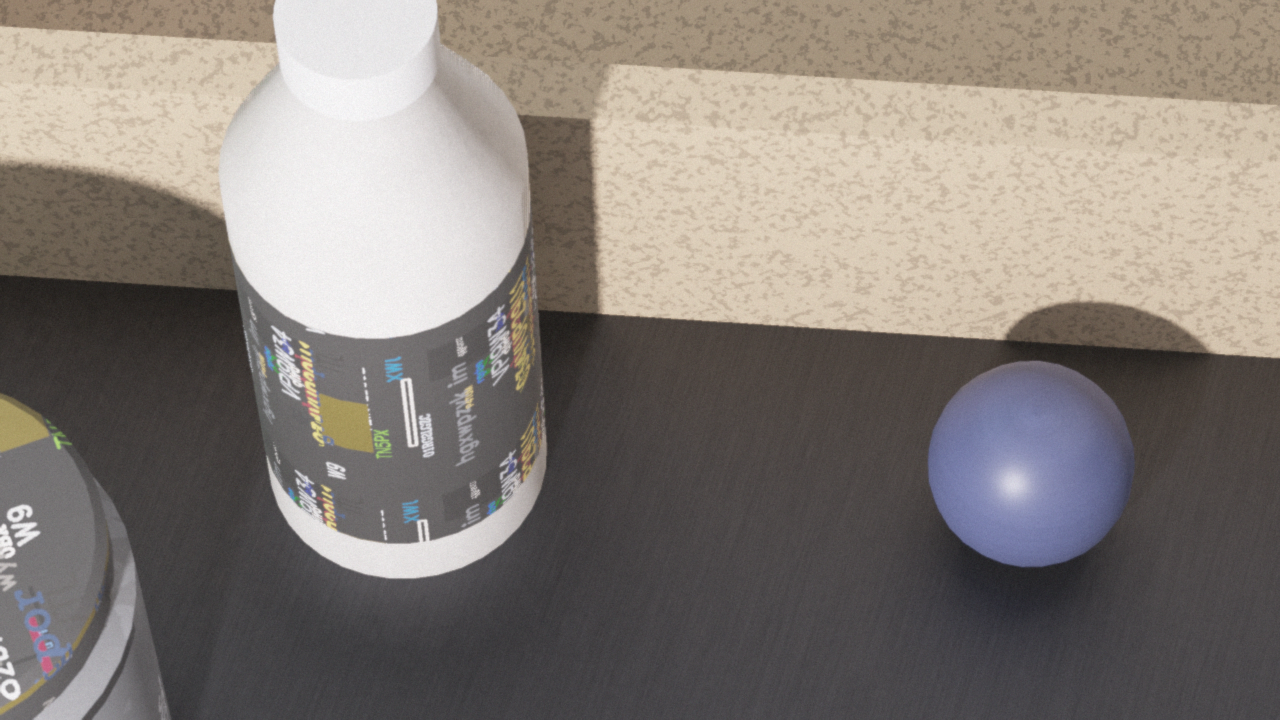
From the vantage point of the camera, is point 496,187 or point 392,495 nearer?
point 496,187

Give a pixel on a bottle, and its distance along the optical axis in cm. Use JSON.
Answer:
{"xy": [387, 289], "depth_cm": 84.1}

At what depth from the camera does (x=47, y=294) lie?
0.975m

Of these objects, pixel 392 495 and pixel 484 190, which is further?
pixel 392 495

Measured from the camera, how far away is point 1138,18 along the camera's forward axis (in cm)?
100.6

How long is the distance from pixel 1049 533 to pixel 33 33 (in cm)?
23.4

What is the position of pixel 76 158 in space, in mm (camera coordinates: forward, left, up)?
(935, 119, 42)

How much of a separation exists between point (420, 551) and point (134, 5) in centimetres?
16.3

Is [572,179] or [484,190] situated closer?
[484,190]

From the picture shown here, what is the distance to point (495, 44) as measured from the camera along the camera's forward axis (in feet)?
3.296

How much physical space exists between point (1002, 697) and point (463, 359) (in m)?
0.139

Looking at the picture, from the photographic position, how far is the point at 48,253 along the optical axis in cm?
96.9

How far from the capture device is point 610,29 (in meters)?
1.006

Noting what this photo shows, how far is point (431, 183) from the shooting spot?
0.833 m

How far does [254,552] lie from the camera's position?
0.941m

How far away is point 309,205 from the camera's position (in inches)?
32.82

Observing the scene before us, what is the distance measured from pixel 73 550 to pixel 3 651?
0.024m

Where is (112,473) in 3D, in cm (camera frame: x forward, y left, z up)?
(95.1, 11.3, -2.4)
